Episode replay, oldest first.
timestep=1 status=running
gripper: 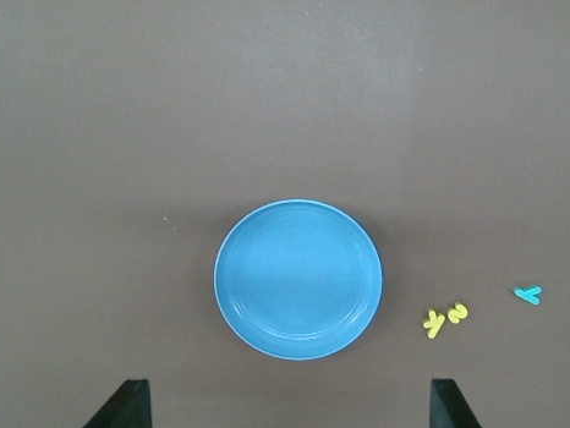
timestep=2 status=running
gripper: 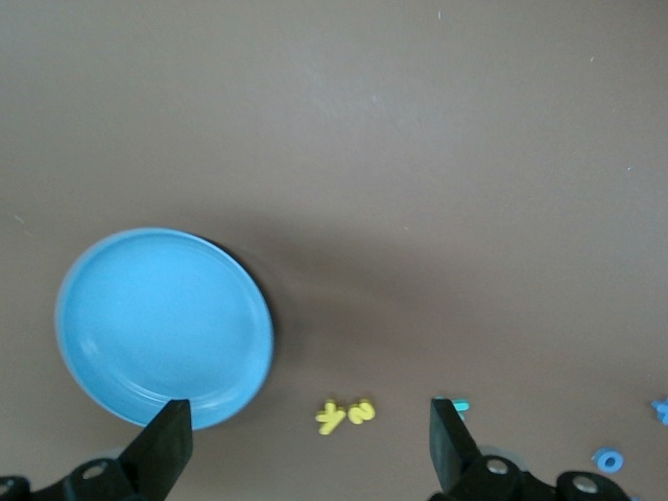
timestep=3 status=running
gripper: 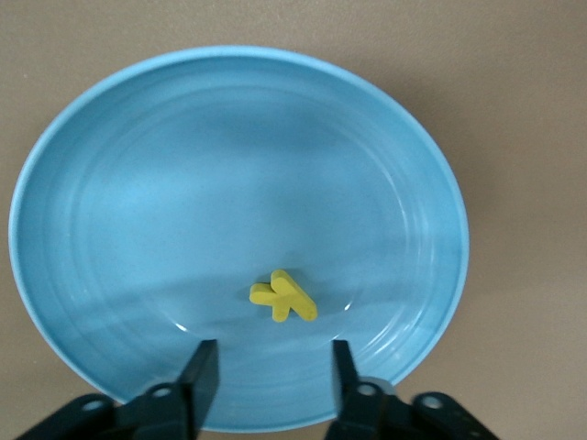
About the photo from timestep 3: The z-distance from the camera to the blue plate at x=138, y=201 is 6.3 inches.
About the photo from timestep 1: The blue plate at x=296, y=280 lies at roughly 22.8 inches from the camera.
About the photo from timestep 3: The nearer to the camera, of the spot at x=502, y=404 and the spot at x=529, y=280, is the spot at x=529, y=280.
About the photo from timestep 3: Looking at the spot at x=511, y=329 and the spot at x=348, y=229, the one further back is the spot at x=511, y=329.
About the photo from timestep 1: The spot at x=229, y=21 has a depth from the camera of 20.9 inches.
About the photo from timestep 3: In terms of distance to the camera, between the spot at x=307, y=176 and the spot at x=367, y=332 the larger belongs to the spot at x=367, y=332.
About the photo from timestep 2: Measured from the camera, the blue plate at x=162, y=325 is 15.3 inches away.
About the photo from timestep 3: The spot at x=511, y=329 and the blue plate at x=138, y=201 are 8.8 inches apart.
